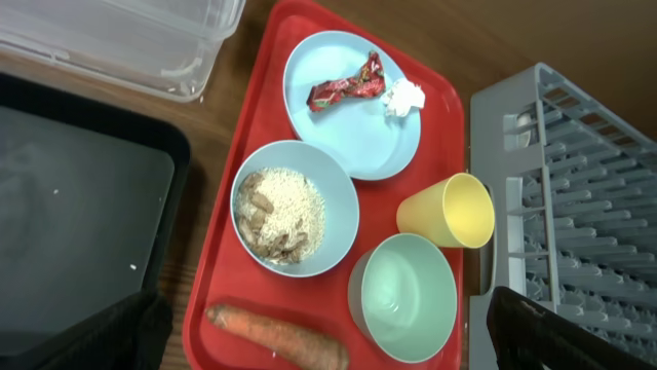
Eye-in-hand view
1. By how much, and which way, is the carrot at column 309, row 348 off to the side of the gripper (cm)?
1.6 left
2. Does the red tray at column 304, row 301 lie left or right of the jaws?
left
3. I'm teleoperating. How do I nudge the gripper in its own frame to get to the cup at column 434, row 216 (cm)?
10.4 right, 9.8 down and 20.9 forward
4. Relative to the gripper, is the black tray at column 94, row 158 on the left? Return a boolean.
True
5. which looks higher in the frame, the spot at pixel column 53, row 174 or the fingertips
The spot at pixel column 53, row 174
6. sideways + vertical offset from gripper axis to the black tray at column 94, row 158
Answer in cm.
18.5 left and 2.4 down
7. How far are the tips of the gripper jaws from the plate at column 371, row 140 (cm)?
32.2
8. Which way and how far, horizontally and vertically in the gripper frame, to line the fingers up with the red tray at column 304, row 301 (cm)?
2.3 left and 16.6 down
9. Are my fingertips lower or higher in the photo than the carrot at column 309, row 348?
Higher
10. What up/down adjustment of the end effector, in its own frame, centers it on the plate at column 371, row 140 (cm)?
5.5 down
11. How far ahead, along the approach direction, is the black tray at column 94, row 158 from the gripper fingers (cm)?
17.3
